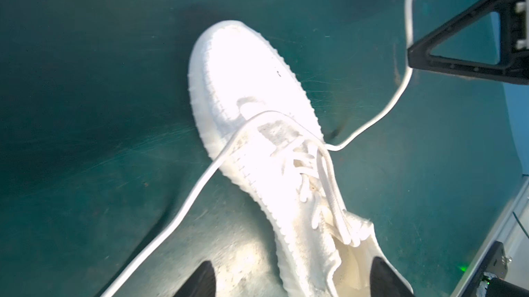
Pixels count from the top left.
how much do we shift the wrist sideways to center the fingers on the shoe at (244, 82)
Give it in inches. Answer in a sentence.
The side-to-side move that centers the gripper on the shoe at (244, 82) is 1.2 in left.
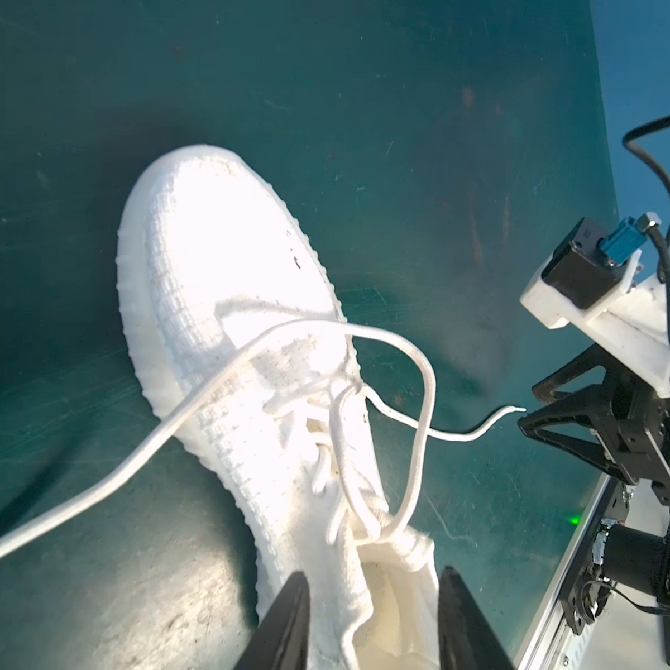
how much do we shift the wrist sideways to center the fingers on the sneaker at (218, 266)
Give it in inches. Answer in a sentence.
The side-to-side move that centers the gripper on the sneaker at (218, 266) is 2.1 in left.
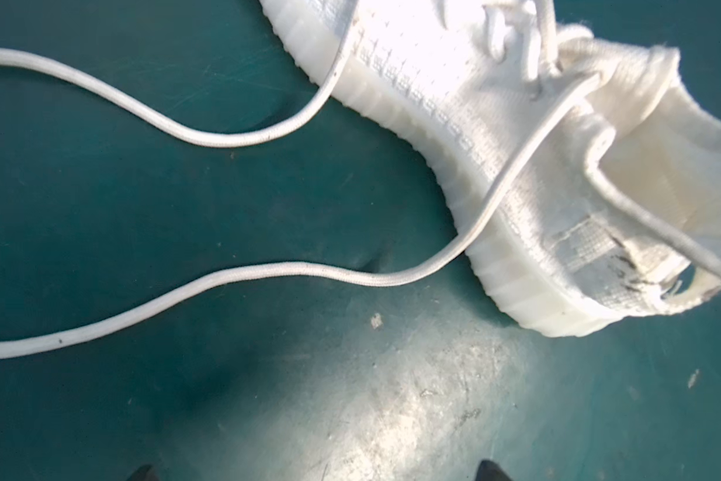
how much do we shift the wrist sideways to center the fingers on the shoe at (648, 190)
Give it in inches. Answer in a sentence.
The side-to-side move that centers the gripper on the shoe at (648, 190) is 4.5 in right.
